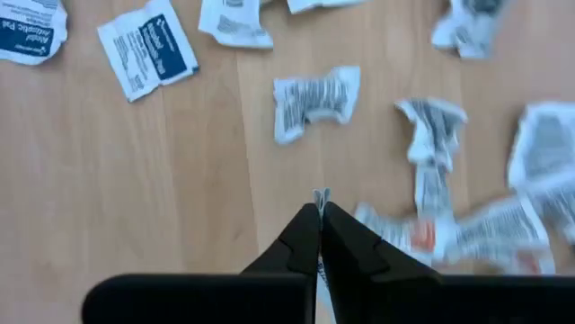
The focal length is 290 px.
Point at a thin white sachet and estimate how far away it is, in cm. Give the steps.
Pixel: (142, 37)
Edge pixels: (112, 64), (184, 31)
Apparent size = √((184 - 112)² + (64 - 31)²) = 79 px
Real size ≈ 4.8 cm
Depth = focal length × real size / apparent size = 290 × 4.8 / 79 = 17.6 cm
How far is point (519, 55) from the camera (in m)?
0.18
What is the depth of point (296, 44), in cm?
17.8
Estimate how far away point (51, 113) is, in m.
0.17
